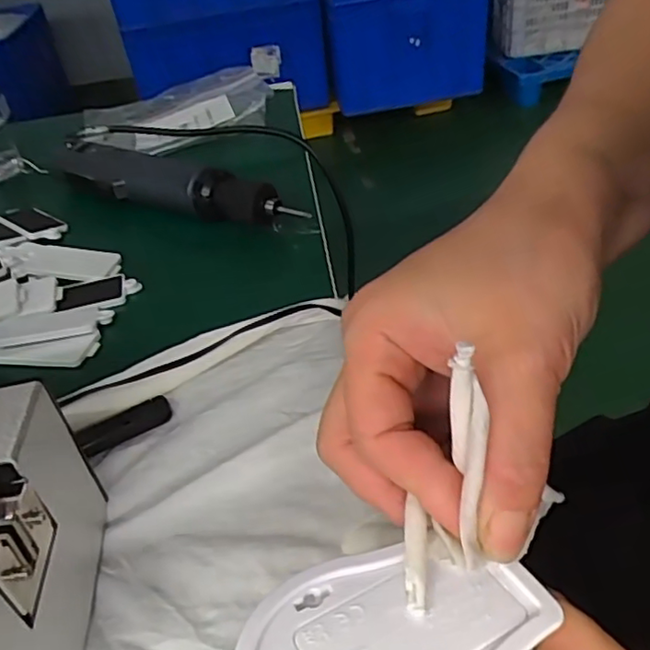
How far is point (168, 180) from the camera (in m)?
0.488
